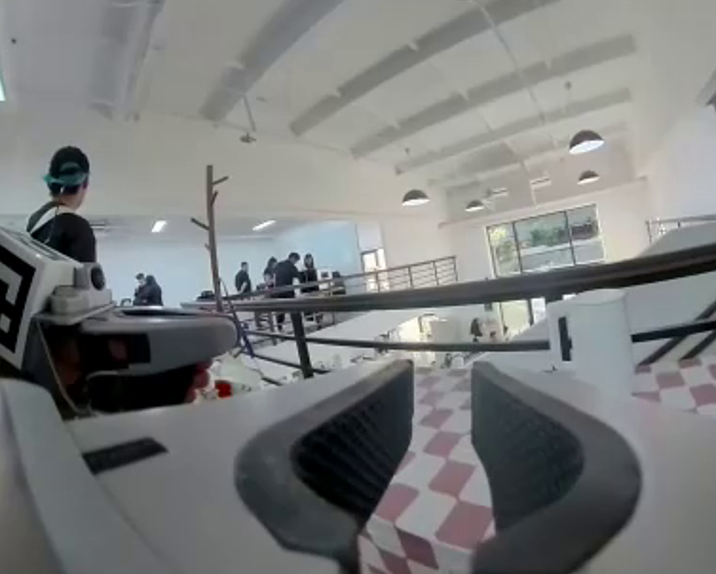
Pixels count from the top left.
From where the camera is, is the spot at [595, 63] the more distant one compared to the spot at [346, 6]? Return a boolean.
True
Checking: how far is the spot at [293, 84] from my camera right now? Reply in plain English.
Depth: 3.52 m.
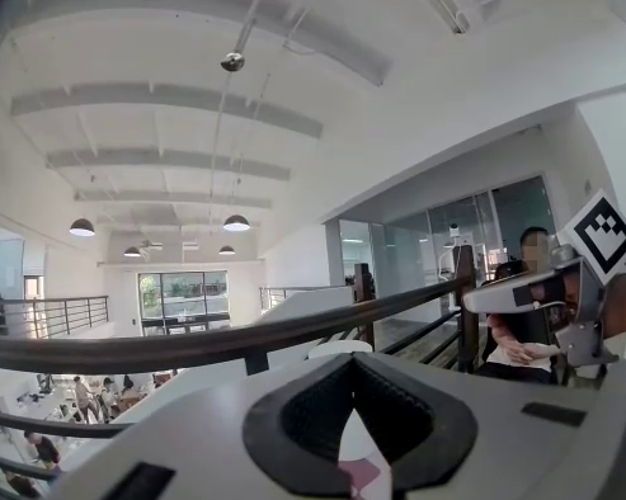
From where the camera is, is the spot at [400, 305] the more distant one compared to the spot at [199, 169]? Return a boolean.
False
Checking: how far is the spot at [207, 192] from my camera right now? Reply in plain English.
Depth: 4.95 m.
